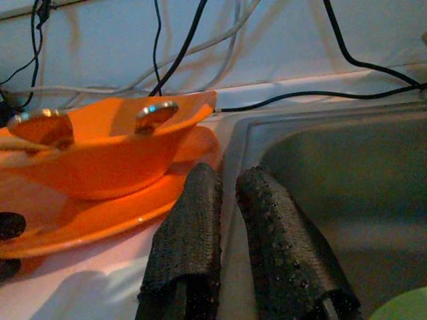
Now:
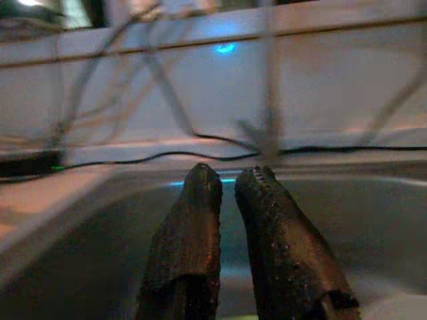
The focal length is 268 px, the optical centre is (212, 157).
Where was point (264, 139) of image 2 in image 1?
out of view
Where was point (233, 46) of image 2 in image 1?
out of view
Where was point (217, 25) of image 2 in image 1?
out of view
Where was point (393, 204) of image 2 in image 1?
out of view
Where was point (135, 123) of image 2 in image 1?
[248, 59]
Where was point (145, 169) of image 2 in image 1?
[272, 114]
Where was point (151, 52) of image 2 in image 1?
out of view
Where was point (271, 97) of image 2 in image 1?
out of view
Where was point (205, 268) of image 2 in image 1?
on the gripper
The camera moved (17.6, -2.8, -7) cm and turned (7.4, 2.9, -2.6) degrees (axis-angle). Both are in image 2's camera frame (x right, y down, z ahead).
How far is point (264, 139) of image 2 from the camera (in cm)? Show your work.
Match in image 1: out of view, so can't triangulate
Depth ~ 37.0 cm
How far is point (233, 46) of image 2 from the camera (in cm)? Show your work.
Match in image 1: out of view, so can't triangulate
Depth ~ 41.3 cm
